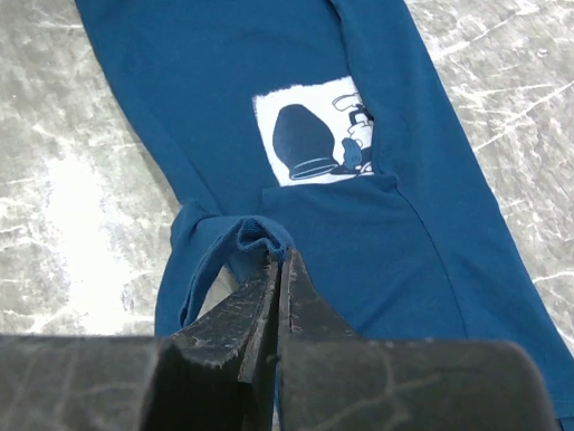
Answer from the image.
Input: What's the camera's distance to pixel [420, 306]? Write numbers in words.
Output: Thirty-seven centimetres.
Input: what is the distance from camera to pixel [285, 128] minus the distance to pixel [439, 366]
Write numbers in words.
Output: Thirty-eight centimetres.
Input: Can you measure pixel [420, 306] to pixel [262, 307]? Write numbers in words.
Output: Thirty centimetres.
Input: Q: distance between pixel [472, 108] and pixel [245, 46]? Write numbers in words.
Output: Twenty-four centimetres.
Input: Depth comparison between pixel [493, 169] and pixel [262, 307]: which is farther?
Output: Pixel [493, 169].
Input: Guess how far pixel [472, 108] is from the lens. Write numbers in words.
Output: Forty-four centimetres.
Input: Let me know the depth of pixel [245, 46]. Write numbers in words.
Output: Forty-four centimetres.
